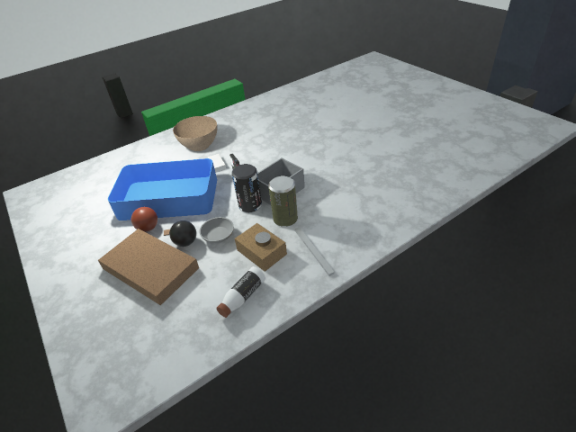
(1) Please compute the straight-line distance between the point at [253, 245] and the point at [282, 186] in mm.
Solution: 159
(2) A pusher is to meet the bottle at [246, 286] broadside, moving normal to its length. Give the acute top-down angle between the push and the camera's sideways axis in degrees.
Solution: 40
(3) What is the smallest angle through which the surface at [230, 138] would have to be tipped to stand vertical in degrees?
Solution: 90
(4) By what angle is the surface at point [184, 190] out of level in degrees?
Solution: 0
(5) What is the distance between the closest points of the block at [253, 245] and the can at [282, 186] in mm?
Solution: 53
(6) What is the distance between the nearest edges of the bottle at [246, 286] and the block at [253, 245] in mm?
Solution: 25
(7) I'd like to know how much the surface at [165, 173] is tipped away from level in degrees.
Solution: 90
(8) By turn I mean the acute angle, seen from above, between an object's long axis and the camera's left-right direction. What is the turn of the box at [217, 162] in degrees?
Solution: 66
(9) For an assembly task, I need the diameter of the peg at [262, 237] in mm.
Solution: 37
